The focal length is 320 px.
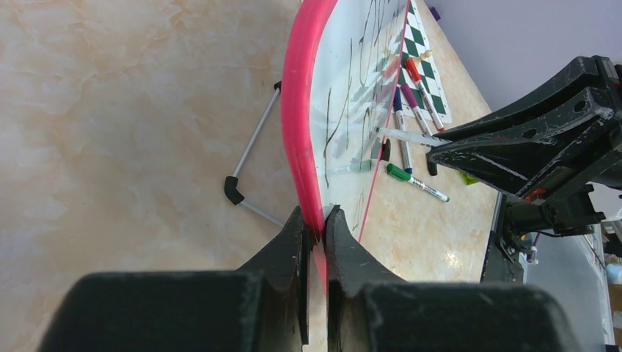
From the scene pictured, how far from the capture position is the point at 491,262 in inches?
21.56

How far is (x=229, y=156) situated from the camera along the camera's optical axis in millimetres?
293

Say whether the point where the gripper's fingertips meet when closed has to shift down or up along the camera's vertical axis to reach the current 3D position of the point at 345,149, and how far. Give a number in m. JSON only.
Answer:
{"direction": "up", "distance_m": 0.033}

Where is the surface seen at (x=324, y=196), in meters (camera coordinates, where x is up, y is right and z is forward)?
(-0.008, 0.003, 0.126)

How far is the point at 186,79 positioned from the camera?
28.8 centimetres

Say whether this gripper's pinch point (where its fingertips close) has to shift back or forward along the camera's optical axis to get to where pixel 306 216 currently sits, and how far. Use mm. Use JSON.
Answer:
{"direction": "back", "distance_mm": 33}

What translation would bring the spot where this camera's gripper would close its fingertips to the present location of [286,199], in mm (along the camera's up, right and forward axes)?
(-4, -30, 166)

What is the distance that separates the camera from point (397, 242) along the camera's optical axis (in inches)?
16.04

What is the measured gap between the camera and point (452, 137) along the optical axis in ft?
0.894

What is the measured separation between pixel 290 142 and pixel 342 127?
5.4 centimetres

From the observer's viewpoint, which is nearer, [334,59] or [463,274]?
[334,59]

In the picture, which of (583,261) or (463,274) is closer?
(463,274)

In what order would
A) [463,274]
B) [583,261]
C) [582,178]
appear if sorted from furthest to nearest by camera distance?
[583,261], [463,274], [582,178]

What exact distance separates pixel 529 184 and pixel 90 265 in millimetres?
327

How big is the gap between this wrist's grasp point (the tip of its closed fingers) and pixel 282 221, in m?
0.159

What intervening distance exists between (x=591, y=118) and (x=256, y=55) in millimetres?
299

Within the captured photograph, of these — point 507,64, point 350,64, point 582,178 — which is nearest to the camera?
point 350,64

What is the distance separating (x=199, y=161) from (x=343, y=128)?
0.170m

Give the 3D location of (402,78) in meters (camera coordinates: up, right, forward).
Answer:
(0.166, 0.145, 0.533)

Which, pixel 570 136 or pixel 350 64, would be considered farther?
pixel 570 136

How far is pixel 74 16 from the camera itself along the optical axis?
24.5cm

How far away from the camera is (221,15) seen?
0.334 meters

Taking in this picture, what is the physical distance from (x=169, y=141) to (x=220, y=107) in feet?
0.203

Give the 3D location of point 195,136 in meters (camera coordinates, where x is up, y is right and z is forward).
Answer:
(0.035, -0.106, 0.277)

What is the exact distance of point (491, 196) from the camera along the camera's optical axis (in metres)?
0.627

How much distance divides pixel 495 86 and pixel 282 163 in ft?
2.347

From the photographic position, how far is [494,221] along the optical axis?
0.602m
